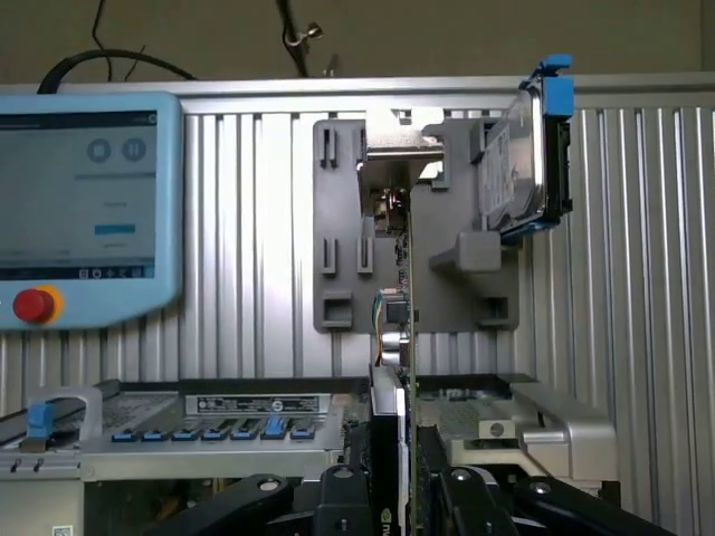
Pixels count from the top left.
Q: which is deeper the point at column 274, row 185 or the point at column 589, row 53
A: The point at column 589, row 53.
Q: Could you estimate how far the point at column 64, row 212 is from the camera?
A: Roughly 42.1 cm.
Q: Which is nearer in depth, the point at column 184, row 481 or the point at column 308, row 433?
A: The point at column 308, row 433.
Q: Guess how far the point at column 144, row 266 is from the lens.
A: Roughly 41.6 cm.
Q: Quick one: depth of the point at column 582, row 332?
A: Roughly 44.7 cm.
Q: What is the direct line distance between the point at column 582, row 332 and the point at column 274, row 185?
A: Roughly 35.1 cm.
